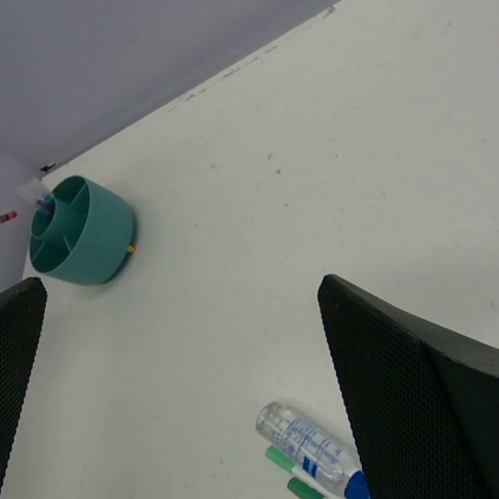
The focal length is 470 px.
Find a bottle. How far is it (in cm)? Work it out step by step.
Location: (324, 458)
Edge pixels: (303, 470), (329, 435)
Size in the image = √((329 - 303)² + (470 - 435)²) = 44 px
Real size ≈ 3.5 cm
Depth = focal length × real size / size in the image = 470 × 3.5 / 44 = 37.4 cm
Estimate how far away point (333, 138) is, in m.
0.500
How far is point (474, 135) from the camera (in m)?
0.398
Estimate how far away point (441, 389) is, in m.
0.081
